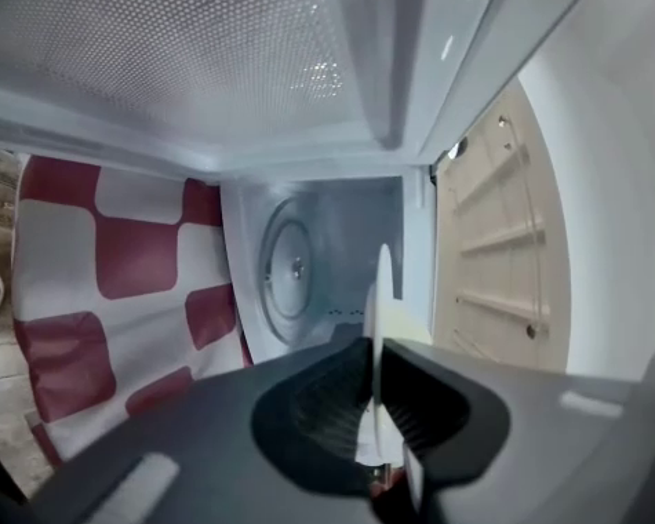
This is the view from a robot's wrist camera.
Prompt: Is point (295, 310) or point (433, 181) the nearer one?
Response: The nearer one is point (433, 181).

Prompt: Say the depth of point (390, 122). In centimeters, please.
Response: Around 9.8 centimeters.

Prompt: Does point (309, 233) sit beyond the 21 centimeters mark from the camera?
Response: yes

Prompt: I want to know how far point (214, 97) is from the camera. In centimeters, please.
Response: Maybe 8.1 centimeters.

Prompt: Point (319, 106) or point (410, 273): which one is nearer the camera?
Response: Closer: point (319, 106)

